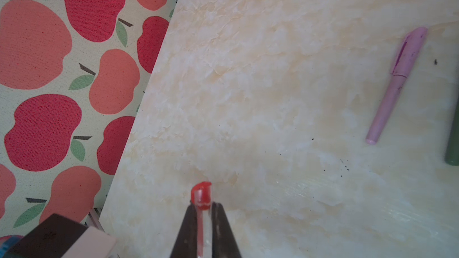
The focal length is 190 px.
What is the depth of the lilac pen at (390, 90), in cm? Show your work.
True size ≈ 14.0 cm
Edges: (368, 143), (419, 27)
Size in pixels = √((419 - 368)² + (143 - 27)²) = 127 px
Distance from the camera = focal length × true size / size in pixels = 190 × 14.0 / 127 = 20.9 cm
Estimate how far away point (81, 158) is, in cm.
54.1
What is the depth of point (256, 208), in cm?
28.5
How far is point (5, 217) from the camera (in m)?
0.446
